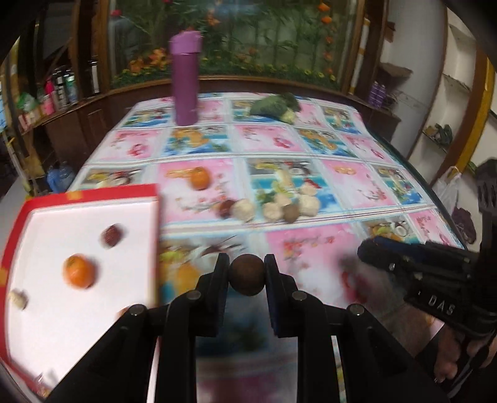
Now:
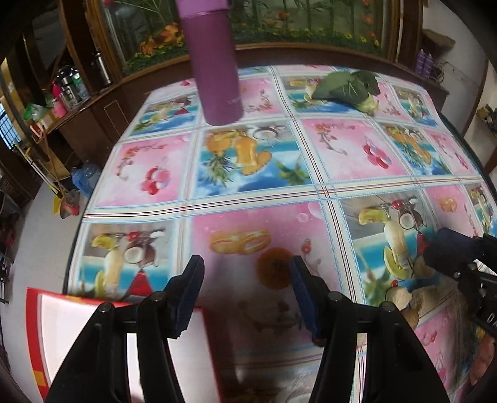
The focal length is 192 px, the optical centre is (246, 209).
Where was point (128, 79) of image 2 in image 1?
[114, 92]
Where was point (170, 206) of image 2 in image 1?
[145, 160]
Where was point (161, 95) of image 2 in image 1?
[144, 106]
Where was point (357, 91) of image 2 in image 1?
[280, 108]
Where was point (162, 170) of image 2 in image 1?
[142, 145]
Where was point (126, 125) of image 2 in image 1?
[104, 134]
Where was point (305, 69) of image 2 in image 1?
[249, 95]
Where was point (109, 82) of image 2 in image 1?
[97, 91]
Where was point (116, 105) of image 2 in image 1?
[99, 115]
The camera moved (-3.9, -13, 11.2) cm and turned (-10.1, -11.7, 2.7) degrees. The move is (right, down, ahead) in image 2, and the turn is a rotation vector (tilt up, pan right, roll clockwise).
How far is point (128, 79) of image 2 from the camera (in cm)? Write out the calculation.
Same point in image 1: (114, 92)
Lens distortion: too large to triangulate
Depth by eye ≈ 80.7 cm
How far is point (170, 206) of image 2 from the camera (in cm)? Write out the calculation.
Same point in image 1: (145, 160)
Lens distortion: too large to triangulate
Depth by eye ≈ 19.6 cm
